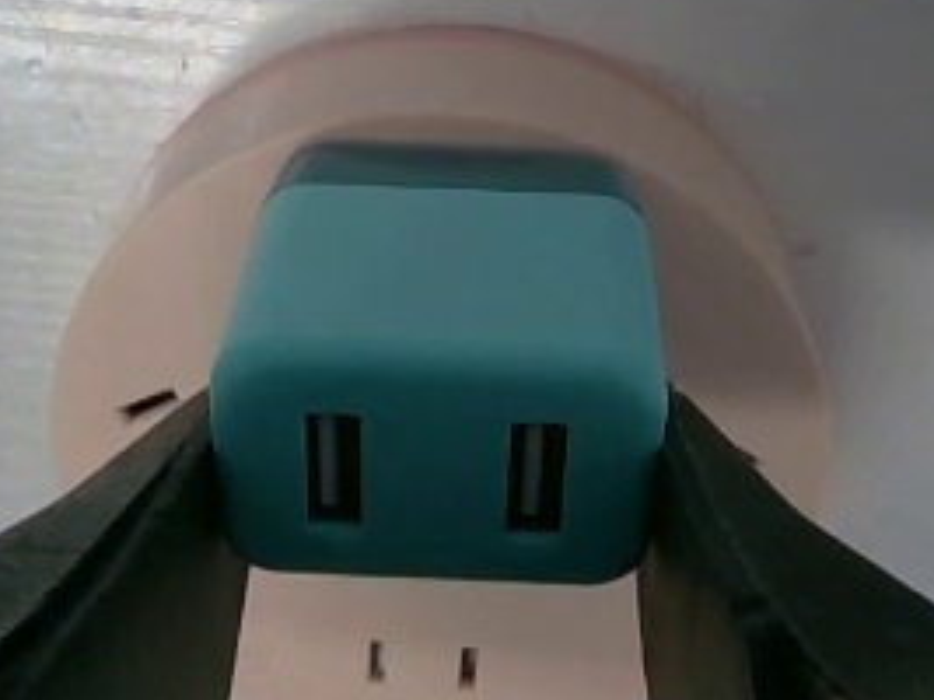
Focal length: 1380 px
> If I tell someone to run a cable straight from the camera to one object, which needs less cable, the round pink socket seen at (404, 666) or the plug seen at (442, 344)? Return JSON.
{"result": "the plug"}
> If your eyes travel up the frame, which of the plug seen at (442, 344) or the round pink socket seen at (404, 666) is the final one they meet? Return JSON.
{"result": "the plug"}
